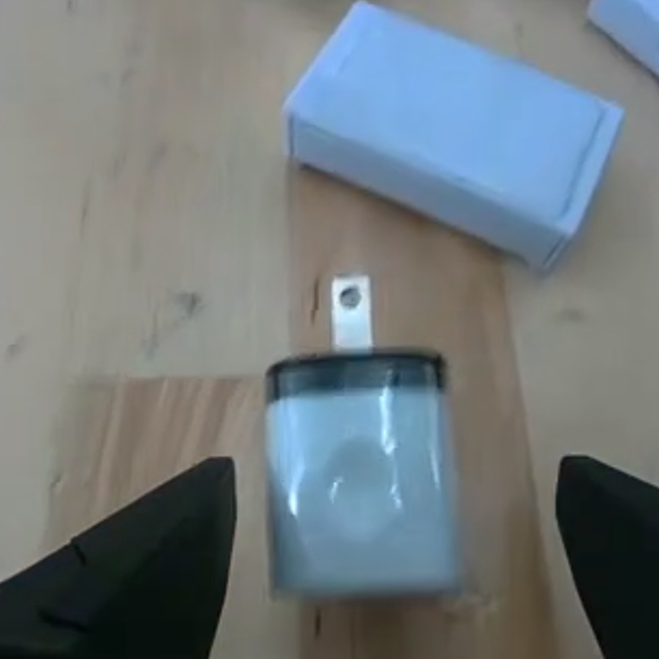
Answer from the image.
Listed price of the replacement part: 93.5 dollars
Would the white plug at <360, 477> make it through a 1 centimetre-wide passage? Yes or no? no
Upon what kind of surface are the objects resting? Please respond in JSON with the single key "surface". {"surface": "wood"}
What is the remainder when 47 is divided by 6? The remainder is 5
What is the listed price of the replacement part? The listed price of the replacement part is 93.5 dollars.
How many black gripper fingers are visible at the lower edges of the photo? Two fingers
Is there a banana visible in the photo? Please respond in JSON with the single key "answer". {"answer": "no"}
